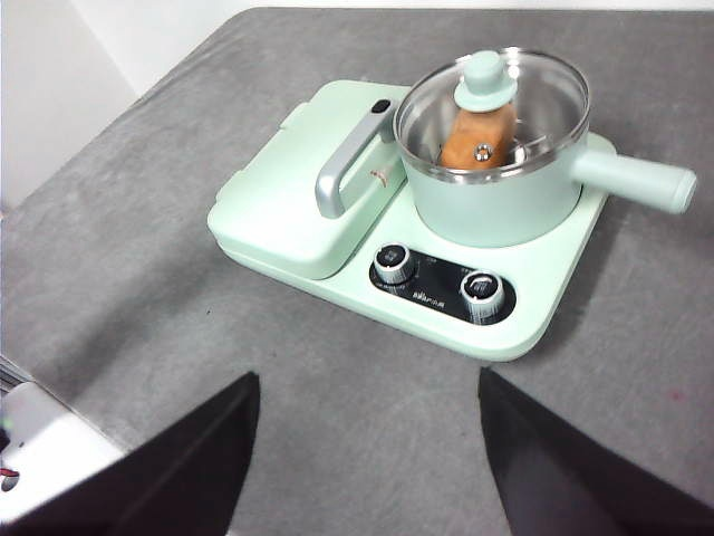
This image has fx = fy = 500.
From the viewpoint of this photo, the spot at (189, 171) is 0.732 m away.
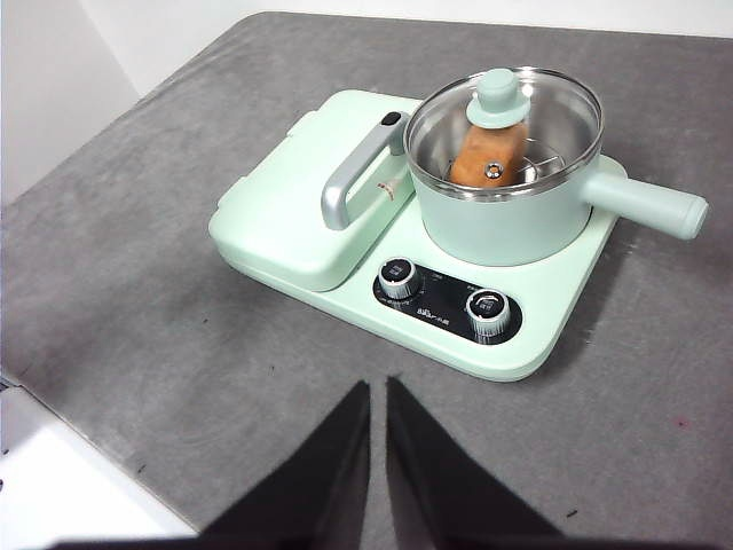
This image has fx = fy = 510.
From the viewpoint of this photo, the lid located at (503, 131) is 0.415 m away.
